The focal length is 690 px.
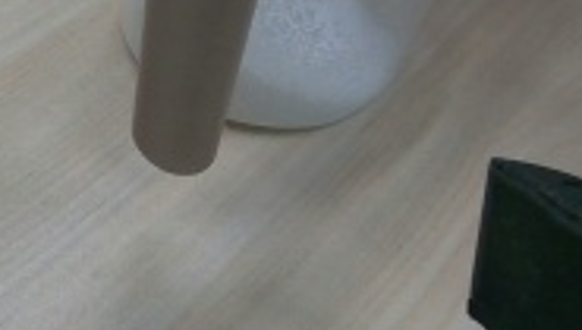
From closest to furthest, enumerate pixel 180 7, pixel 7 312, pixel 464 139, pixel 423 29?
pixel 180 7 → pixel 7 312 → pixel 464 139 → pixel 423 29

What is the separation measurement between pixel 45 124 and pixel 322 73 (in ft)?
0.22

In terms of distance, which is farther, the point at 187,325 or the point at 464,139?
the point at 464,139

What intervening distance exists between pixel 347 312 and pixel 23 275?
69 millimetres

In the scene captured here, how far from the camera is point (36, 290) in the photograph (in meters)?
0.14

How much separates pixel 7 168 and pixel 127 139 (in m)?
0.03

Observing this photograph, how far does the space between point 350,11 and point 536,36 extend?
9.7cm

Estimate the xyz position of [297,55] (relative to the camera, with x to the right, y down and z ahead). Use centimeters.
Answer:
(0.1, -2.5, 15.5)

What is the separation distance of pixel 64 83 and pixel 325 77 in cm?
6.7

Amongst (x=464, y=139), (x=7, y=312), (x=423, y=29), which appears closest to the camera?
(x=7, y=312)

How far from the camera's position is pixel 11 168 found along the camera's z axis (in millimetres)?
152

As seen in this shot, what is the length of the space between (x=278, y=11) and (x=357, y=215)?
0.05m

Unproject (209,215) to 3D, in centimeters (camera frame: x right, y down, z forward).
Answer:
(-1.9, 1.2, 15.7)

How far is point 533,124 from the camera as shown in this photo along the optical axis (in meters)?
0.20

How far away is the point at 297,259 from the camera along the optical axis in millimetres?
156

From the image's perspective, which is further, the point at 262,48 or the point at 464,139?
the point at 464,139

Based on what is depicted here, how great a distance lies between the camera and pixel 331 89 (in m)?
0.17

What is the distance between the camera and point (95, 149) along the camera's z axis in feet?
0.53

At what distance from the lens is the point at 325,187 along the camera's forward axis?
0.17 meters

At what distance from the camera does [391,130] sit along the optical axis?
186 millimetres

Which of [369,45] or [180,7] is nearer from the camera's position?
[180,7]

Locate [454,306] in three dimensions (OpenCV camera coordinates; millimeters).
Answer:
(35, 31, 158)

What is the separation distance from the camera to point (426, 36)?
0.697 feet
